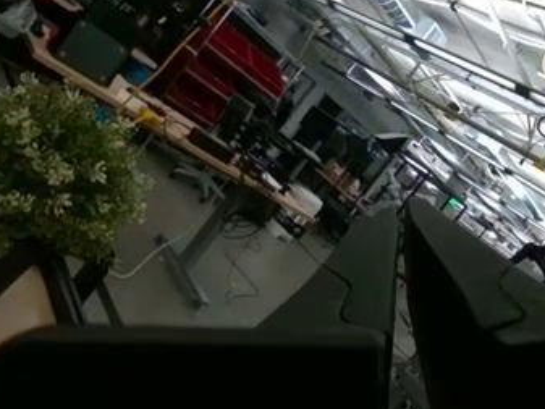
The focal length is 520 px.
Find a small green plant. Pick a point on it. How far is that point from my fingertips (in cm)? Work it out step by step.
Where the fingertips would meet: at (393, 218), depth ≈ 10.9 cm
Small green plant: at (42, 167), depth ≈ 44.2 cm
Ahead = object depth − fingertip depth = 44.2 − 10.9 = 33.3 cm
Right of the fingertips ≈ -26.8 cm
Down from the fingertips ≈ 1.3 cm
Total distance = √(ahead² + right² + down²) = √(33.3² + (-26.8)² + 1.3²) = 42.8 cm
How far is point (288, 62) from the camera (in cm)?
503.5
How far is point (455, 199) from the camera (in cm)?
499.3
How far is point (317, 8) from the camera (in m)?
5.205
